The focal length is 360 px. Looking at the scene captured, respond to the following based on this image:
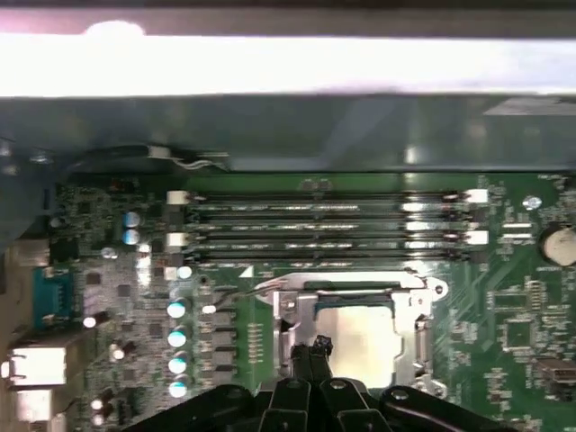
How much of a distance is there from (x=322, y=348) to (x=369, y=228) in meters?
0.069

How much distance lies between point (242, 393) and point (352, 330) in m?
0.092

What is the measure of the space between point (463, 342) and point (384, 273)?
6.0 centimetres

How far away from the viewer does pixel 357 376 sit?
0.187 meters

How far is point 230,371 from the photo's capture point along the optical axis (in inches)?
7.41

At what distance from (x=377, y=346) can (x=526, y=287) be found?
0.300 feet

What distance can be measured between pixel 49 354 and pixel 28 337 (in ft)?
0.068

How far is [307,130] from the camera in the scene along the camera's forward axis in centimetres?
11.4

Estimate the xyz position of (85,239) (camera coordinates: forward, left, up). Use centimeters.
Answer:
(19.1, 10.9, -1.0)

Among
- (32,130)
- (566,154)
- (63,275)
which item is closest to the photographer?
(32,130)

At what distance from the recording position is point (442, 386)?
19.6cm

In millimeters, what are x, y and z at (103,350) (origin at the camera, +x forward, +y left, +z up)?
(192, 99, -70)

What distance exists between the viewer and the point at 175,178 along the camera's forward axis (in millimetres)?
192

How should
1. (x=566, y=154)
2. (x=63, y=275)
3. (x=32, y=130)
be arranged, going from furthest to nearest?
1. (x=63, y=275)
2. (x=566, y=154)
3. (x=32, y=130)

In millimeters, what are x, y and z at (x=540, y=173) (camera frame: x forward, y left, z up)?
(196, -141, 27)

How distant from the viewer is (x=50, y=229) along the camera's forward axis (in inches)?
7.17

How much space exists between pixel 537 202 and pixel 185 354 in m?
0.210

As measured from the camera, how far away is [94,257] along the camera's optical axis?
191 millimetres

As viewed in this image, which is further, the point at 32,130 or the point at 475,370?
the point at 475,370

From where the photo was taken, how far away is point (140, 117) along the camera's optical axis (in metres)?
0.101

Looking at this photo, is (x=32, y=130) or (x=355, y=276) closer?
(x=32, y=130)

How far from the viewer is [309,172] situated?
19.3 cm
